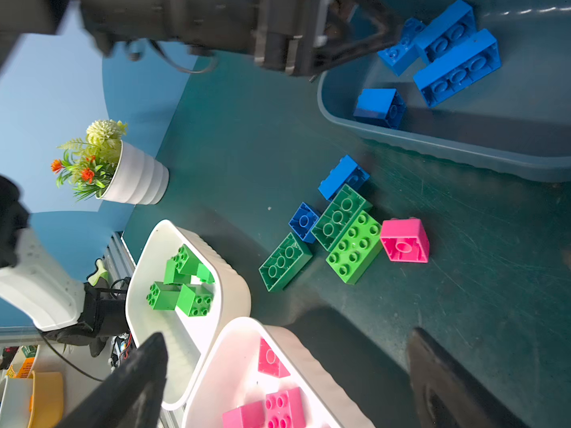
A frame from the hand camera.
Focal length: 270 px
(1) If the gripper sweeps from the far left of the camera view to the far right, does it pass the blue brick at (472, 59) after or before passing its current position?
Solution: after
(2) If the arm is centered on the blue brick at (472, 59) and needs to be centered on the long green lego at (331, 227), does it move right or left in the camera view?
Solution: left
